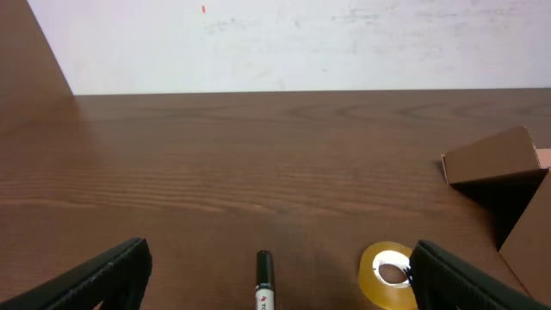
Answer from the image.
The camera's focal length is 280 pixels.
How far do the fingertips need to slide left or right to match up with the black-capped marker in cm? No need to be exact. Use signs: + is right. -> -1
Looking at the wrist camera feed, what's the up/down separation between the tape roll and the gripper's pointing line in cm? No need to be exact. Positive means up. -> -12
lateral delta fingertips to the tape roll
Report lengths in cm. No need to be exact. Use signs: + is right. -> 9
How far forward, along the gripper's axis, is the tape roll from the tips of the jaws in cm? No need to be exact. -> 8
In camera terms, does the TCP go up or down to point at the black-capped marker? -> down
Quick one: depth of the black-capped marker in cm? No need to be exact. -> 26
